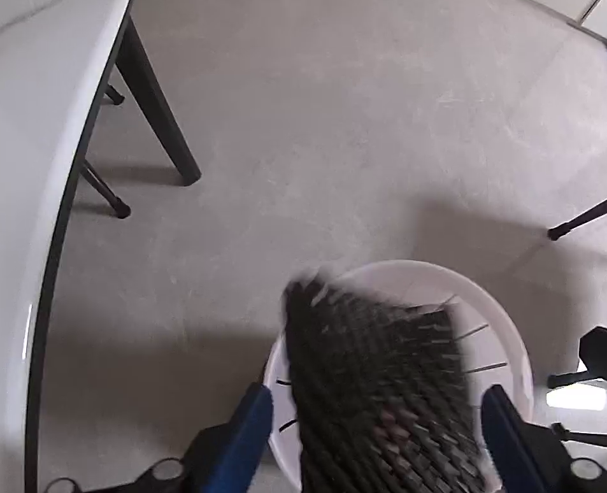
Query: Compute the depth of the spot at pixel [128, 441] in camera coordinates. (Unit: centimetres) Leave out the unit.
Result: 74.8
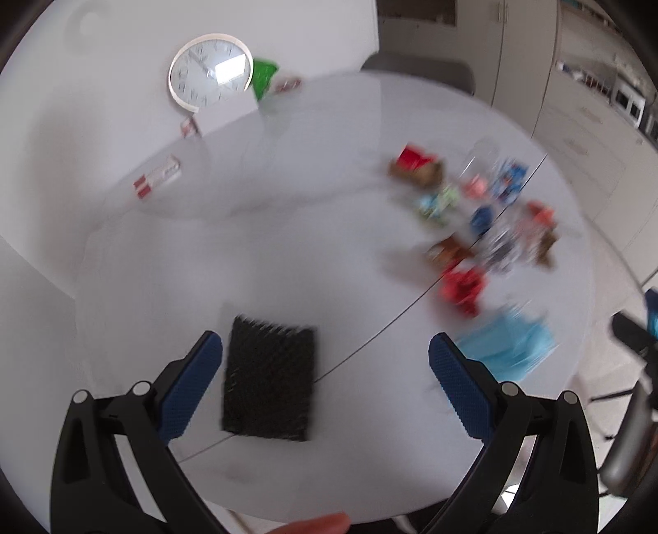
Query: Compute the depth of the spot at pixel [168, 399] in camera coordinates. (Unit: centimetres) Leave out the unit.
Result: 6.1
